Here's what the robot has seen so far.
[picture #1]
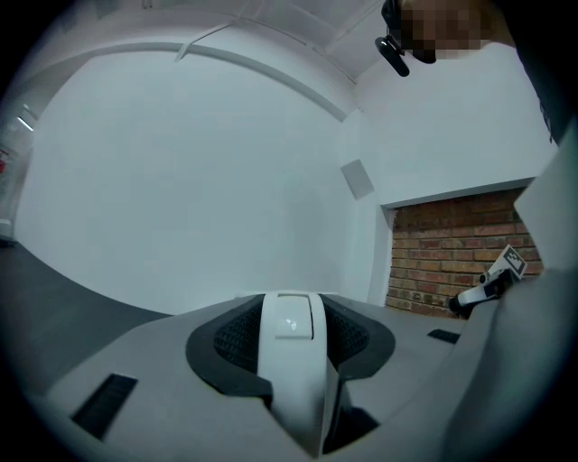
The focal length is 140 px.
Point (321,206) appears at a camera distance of 0.687 metres.
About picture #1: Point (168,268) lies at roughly 0.370 metres from the camera.
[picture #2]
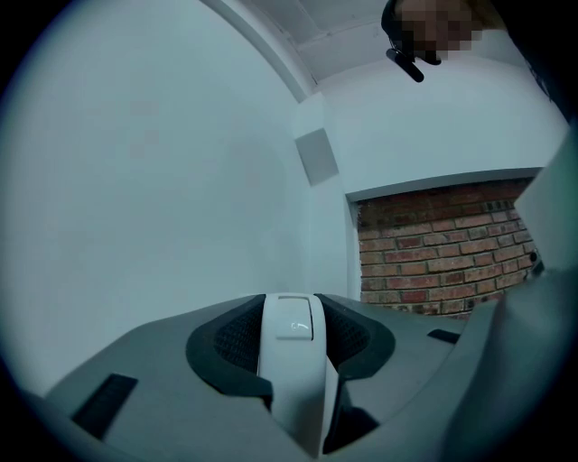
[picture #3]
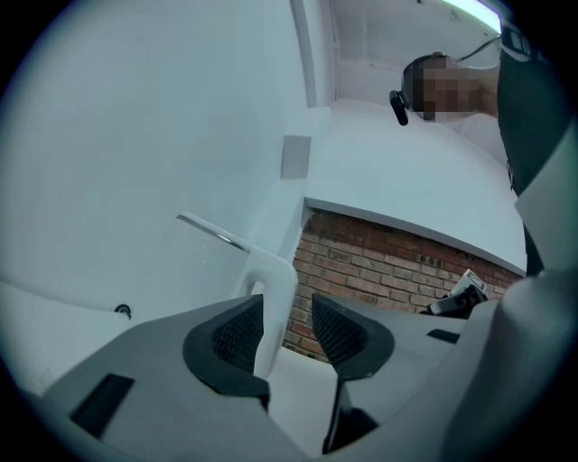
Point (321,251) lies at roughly 0.699 metres from the camera.
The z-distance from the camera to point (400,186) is 0.614 metres.
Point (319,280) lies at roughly 0.640 metres from the camera.
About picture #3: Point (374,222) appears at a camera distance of 0.707 metres.
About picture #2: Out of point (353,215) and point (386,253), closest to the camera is point (386,253).
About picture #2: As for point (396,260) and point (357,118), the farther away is point (357,118).
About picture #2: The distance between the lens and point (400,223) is 0.514 metres.
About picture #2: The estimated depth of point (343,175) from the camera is 0.578 metres.
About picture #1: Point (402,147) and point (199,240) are 1.136 metres apart.
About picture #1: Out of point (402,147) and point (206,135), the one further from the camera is point (402,147).
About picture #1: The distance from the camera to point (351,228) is 0.788 metres.
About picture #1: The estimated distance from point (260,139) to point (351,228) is 0.696 metres.
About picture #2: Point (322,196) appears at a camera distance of 0.566 metres.
